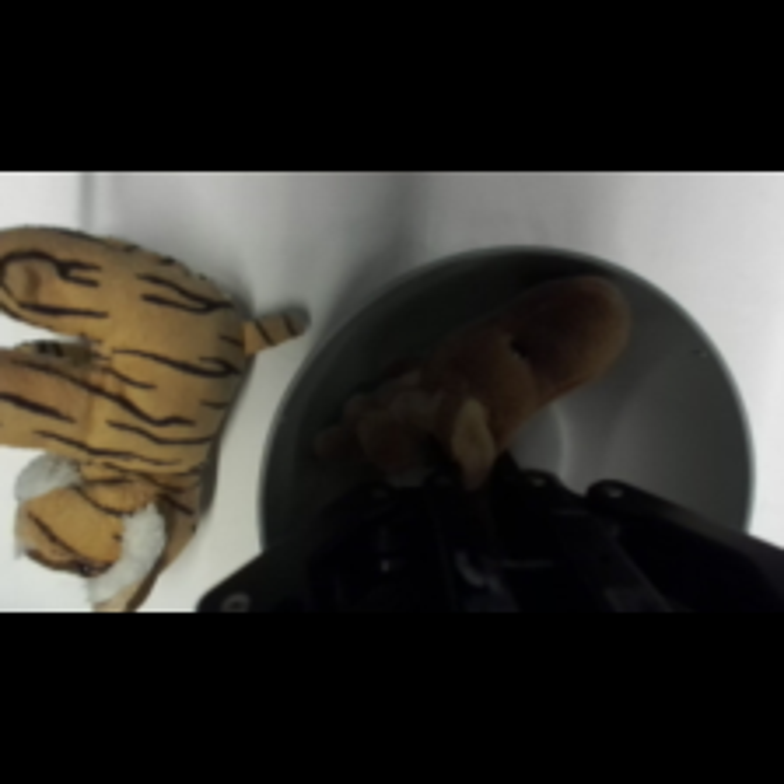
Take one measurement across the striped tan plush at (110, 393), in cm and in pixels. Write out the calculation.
Actual span ≈ 12.4 cm
Edges: (45, 565), (162, 257)
Apparent span = √((162 − 45)² + (565 − 257)²) = 329 px
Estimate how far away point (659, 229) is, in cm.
20.5
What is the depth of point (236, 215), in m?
0.189
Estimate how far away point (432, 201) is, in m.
0.196
